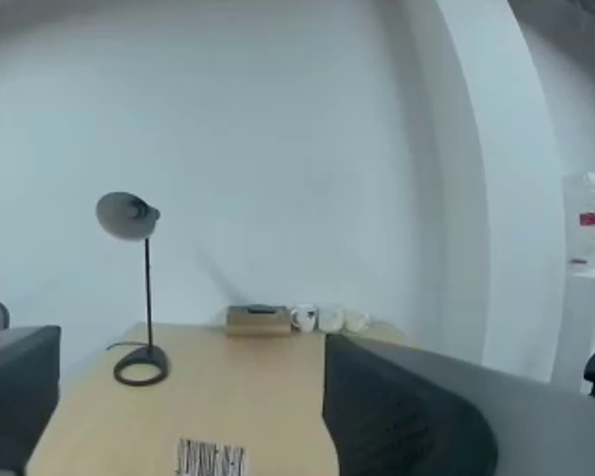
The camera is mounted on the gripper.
depth of the spot at (407,206)
About 1222 mm
What distance separates the spot at (439,170) from the camera?
About 1248 mm
Length of the straight line joining the spot at (237,99) and the spot at (148,49)?
About 494 mm
Tell me how far it is between the spot at (51,21) and the spot at (41,30).
About 75 mm
If I'm looking through this camera, how far away is the spot at (51,21)?
About 830 mm
Under 1000 mm from the camera, the spot at (213,374)? Return a boolean.
True
What distance is the spot at (148,49) from the camera at?
About 966 mm
Camera distance of the spot at (41,30)?
About 821 mm
